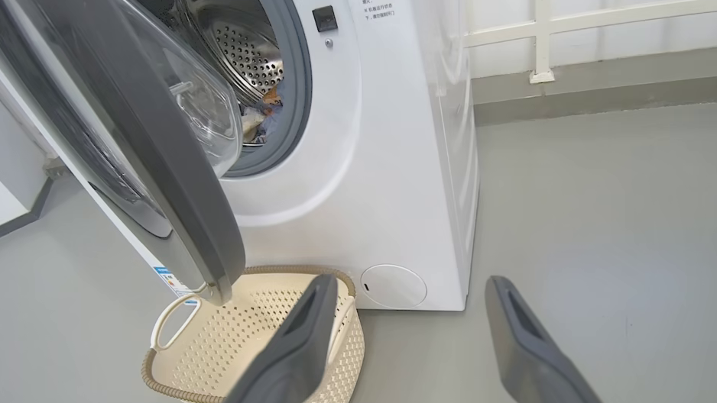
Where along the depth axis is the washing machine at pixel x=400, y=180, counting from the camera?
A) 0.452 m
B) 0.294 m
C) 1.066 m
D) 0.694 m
A)

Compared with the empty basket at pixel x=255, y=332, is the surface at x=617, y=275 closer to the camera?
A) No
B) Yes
B)

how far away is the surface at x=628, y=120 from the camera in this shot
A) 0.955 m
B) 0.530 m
A)

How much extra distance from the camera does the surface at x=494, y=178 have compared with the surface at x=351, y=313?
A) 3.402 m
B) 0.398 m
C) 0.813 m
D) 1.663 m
B)

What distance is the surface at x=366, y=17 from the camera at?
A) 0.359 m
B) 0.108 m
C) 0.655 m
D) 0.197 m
A)

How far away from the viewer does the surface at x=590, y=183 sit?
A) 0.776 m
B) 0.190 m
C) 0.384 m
A)

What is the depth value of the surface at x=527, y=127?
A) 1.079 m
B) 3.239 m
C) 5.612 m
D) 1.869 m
A)

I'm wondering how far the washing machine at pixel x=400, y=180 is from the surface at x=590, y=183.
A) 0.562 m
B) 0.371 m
A)

